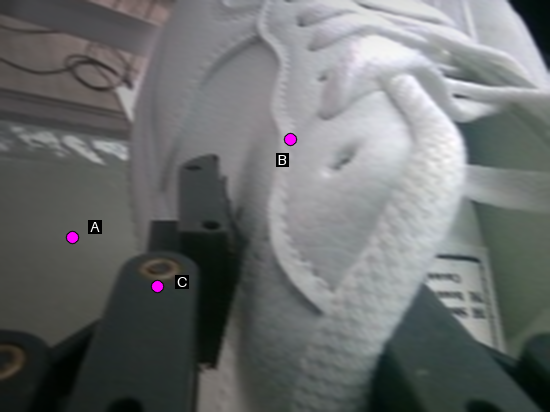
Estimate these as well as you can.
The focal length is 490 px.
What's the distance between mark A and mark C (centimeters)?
19.1
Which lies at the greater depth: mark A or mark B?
mark A
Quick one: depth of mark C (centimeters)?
7.0
